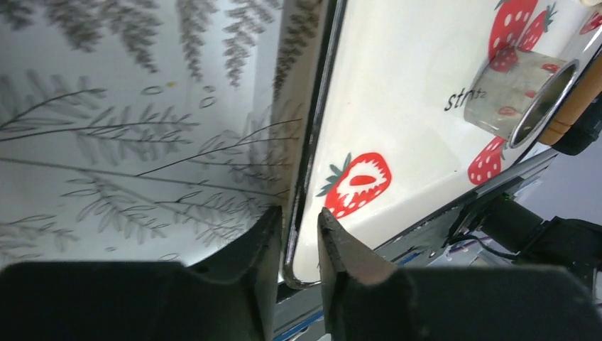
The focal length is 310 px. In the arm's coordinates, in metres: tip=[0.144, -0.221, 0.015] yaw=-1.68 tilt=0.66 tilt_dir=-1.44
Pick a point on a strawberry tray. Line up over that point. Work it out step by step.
Strawberry tray: at (397, 85)
Going straight down, the gripper lands at: (298, 212)
Error right in the image ~ 0.062 m
Error up in the image ~ 0.047 m
Image right, in the arm's axes = (cos(yaw), sin(yaw)) = (cos(-1.68), sin(-1.68)) = (-0.109, -0.994)
Image up, in the arm's axes = (-sin(yaw), cos(yaw)) = (0.994, -0.109)
Move = error right * image right + error up * image up = 0.062 * (-0.109, -0.994) + 0.047 * (0.994, -0.109) = (0.040, -0.067) m
Target = tip + move = (0.144, -0.221) + (0.040, -0.067) = (0.184, -0.288) m
Length of the move = sqrt(0.040**2 + (-0.067)**2) = 0.078 m
Lined up to begin with (within 0.02 m)? 0.078 >= 0.02, so no
